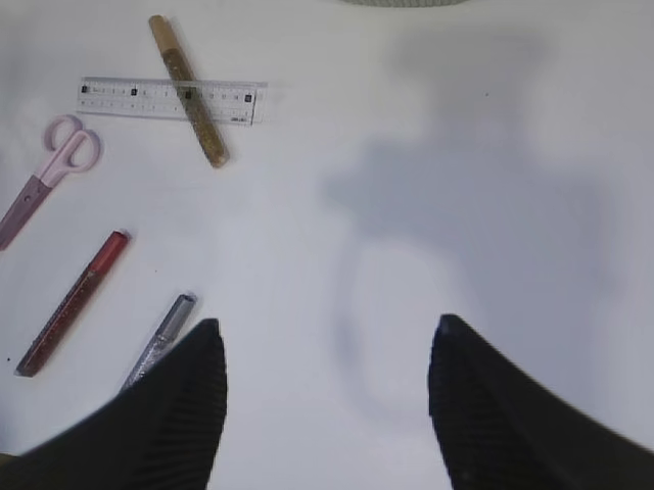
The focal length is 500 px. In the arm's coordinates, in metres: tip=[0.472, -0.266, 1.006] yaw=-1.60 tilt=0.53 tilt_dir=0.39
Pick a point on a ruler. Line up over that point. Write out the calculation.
Ruler: at (235, 102)
Where the gripper would land: (394, 280)
Offset right in the picture ≈ -0.113 m
Offset up in the picture ≈ 0.129 m
Picture right, in the arm's axes = (cos(yaw), sin(yaw)) = (cos(-1.60), sin(-1.60)) = (-0.029, -1.000)
Picture up, in the arm's axes = (-sin(yaw), cos(yaw)) = (1.000, -0.029)
Move = offset right · picture right + offset up · picture up = -0.113 · (-0.029, -1.000) + 0.129 · (1.000, -0.029) = (0.132, 0.109) m
Goal = tip + move = (0.472, -0.266) + (0.132, 0.109) = (0.604, -0.157) m
Length of the move = √(0.132² + 0.109²) = 0.171 m
Lined up to begin with (within 0.02 m)? 0.171 ≥ 0.02, so no
